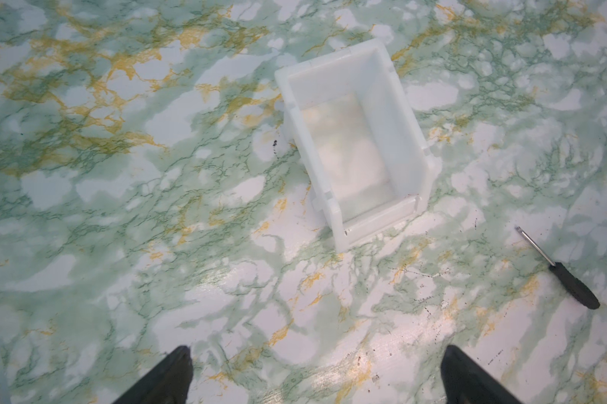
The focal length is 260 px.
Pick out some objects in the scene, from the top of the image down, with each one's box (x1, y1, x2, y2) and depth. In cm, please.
1. white plastic bin: [275, 39, 432, 252]; 33.4 cm
2. black screwdriver: [515, 226, 600, 310]; 34.9 cm

